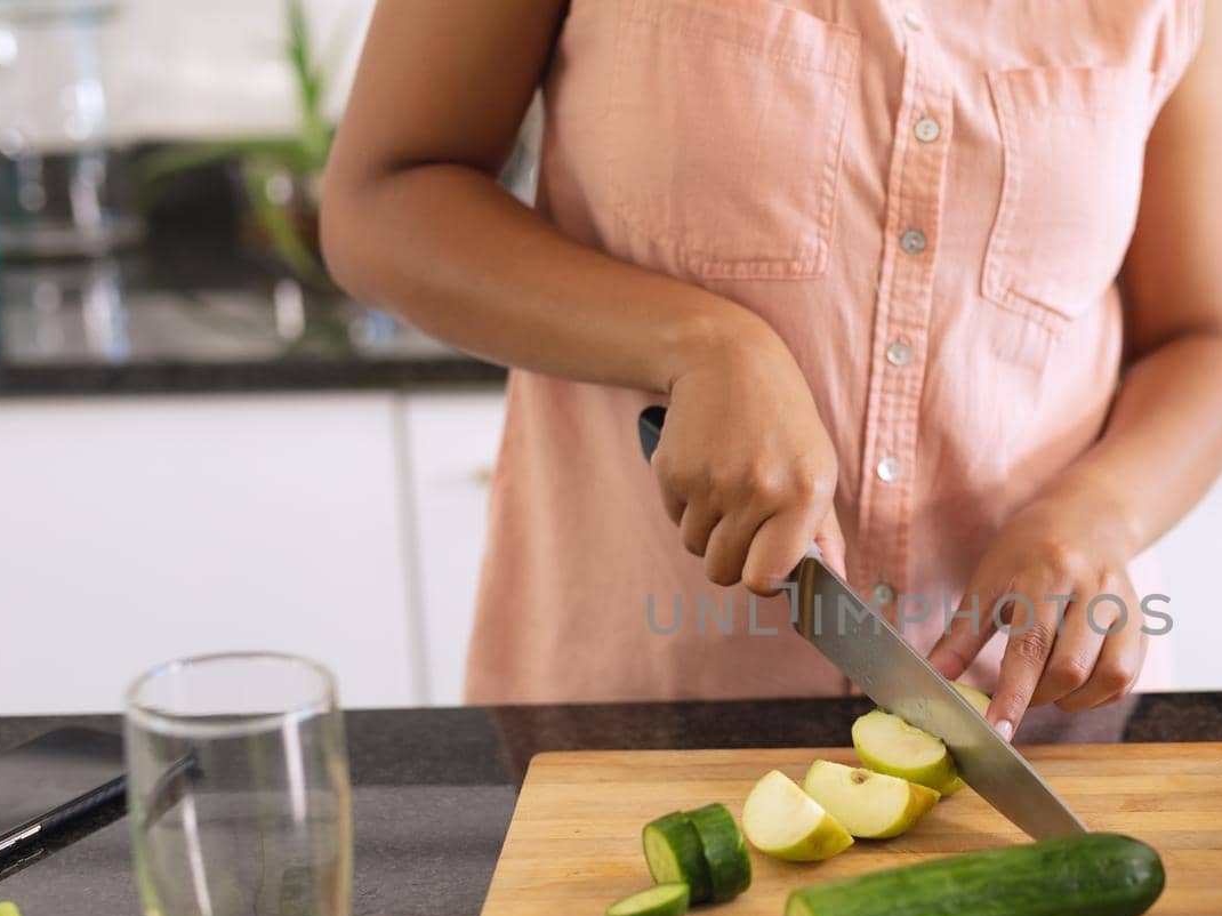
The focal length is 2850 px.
**Question:** Give the depth of the apple slice at x=868, y=798 relative to the camera. A rough figure will do.
**Answer:** 43 inches

**Question:** From this vantage point, how far off is the empty drinking glass at x=243, y=872? A rough figure will do.
**Answer:** 36 inches

**Question:** Given the green cucumber at x=969, y=907 and the kitchen knife at x=910, y=684, return the one farther from the camera.
**Answer:** the kitchen knife

